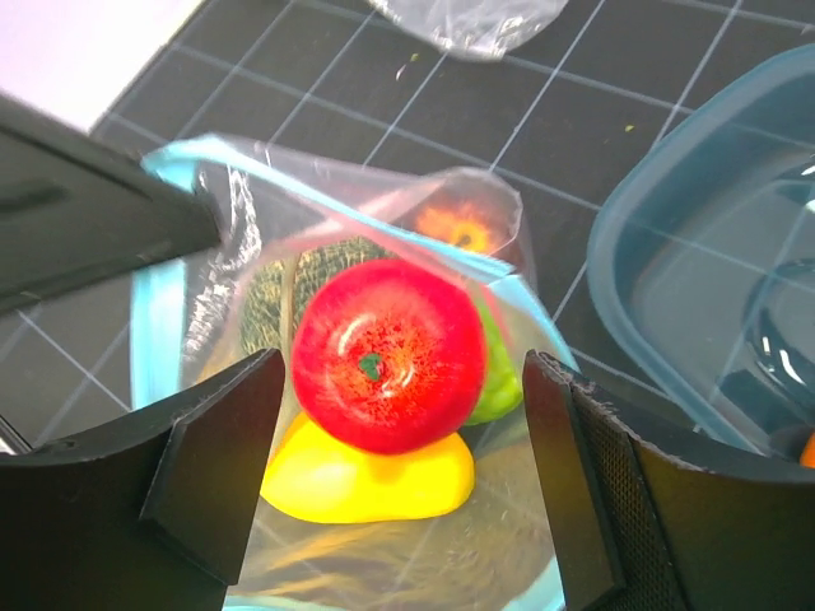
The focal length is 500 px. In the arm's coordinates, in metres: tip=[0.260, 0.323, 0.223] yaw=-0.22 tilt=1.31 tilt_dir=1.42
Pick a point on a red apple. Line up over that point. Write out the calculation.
Red apple: pixel (389, 353)
Where the gripper would land: (481, 455)
Gap right in the image: about -0.012 m
Gap up in the image: about 0.013 m
Image right, in the arm's axes = (cos(yaw), sin(yaw)) = (cos(-0.22), sin(-0.22)) = (0.976, -0.218)
Image up, in the arm's axes = (-sin(yaw), cos(yaw)) = (0.218, 0.976)
Move = gap right * image right + gap up * image up = -0.012 * (0.976, -0.218) + 0.013 * (0.218, 0.976) = (-0.009, 0.015) m
Target = tip + move = (0.260, 0.323) + (-0.009, 0.015) = (0.251, 0.338) m
Distance to move = sqrt((-0.009)^2 + 0.015^2) = 0.017 m
Already lined up (within 0.02 m)? 0.017 < 0.02, so yes
